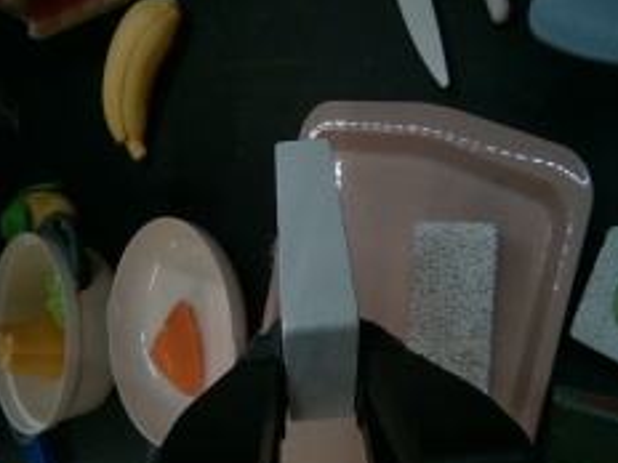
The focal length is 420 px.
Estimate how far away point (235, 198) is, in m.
0.283
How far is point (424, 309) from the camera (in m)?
0.195
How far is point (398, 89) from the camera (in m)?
0.224
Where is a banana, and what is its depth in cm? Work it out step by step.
Pixel: (145, 35)
Endpoints: (104, 64), (156, 78)
Size in the image = √((156 - 104)² + (78 - 64)²) = 54 px
Actual size ≈ 3.8 cm
Depth = focal length × actual size / size in the image = 420 × 3.8 / 54 = 29.6 cm
